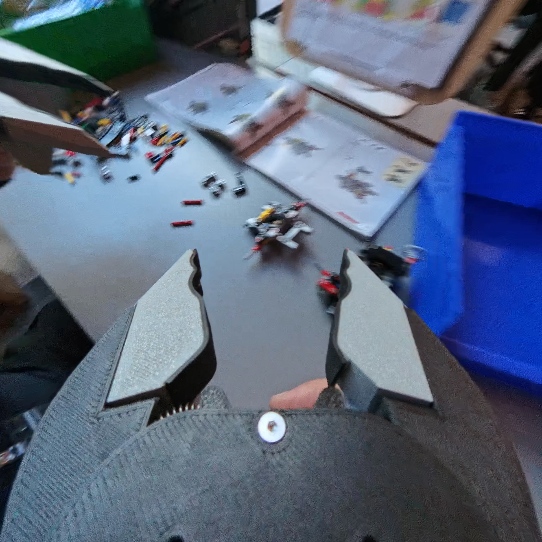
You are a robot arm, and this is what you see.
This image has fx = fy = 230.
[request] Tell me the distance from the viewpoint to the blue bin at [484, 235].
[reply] 0.324 meters from the camera.
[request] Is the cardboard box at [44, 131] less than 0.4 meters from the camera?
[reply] yes
